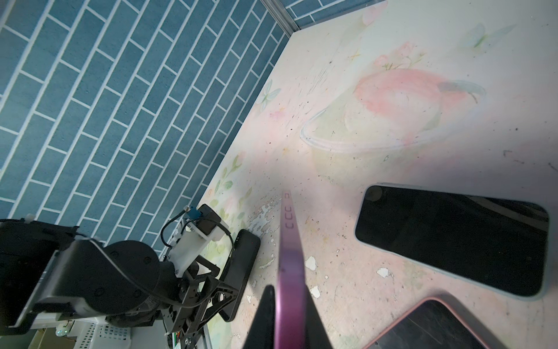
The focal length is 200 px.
whats closer to the camera the point at [398, 156] or the point at [500, 242]
=> The point at [500, 242].
I want the one farther from the camera, the point at [256, 176] or the point at [315, 156].
=> The point at [256, 176].
Need depth of the point at [239, 88] from the camera. Measure in cm.
=> 66 centimetres.
In three-dimensional space, how far apart are the point at [256, 176] and the point at [500, 242], in cm?
=> 40 centimetres.
What is the depth value of the point at [480, 316], in cm?
=> 16 centimetres.
Depth estimate for the point at [187, 153], please. Measure in cm.
=> 65 centimetres.
